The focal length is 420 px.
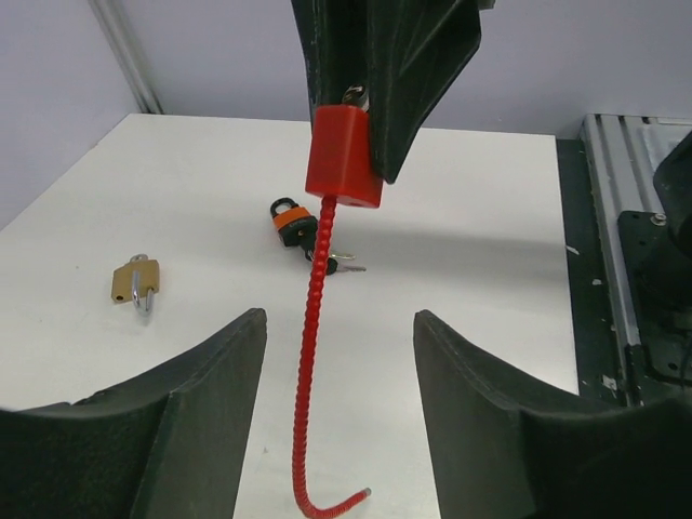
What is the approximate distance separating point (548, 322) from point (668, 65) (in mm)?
411

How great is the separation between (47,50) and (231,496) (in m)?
0.719

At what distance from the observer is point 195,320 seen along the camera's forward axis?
1.399 ft

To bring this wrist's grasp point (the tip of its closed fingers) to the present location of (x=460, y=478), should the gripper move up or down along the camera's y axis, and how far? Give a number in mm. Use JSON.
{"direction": "down", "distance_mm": 27}

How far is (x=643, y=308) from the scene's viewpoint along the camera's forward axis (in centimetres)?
37.3

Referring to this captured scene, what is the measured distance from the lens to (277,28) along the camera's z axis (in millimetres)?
623

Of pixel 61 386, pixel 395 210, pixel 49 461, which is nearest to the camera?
pixel 49 461

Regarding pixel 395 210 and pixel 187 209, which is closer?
pixel 395 210

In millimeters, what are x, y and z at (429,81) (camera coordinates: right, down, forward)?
(32, -72, 164)

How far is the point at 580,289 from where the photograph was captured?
16.72 inches

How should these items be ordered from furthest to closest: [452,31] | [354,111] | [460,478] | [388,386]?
[388,386], [452,31], [354,111], [460,478]

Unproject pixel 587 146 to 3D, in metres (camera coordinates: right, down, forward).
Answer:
(0.327, -0.162, 0.569)

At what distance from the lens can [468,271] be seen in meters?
0.435

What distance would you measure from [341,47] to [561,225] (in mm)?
394

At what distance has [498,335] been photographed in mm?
382

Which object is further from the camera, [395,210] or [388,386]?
[395,210]

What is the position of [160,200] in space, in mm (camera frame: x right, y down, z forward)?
(-254, -87, 567)

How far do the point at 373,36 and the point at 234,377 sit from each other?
115mm

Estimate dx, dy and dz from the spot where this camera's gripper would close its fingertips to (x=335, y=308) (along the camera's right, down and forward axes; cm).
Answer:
(-0.9, 2.5, 27.0)

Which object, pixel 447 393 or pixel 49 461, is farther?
pixel 447 393

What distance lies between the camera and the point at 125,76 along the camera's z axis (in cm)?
72.6

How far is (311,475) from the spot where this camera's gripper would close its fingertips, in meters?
0.222

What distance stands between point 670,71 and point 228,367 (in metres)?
0.683

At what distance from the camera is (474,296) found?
0.413 m

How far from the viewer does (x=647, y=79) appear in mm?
551

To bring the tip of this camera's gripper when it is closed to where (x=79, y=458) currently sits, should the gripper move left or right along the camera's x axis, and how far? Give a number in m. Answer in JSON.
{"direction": "left", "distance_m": 0.029}

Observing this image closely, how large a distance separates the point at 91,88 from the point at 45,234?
0.888ft
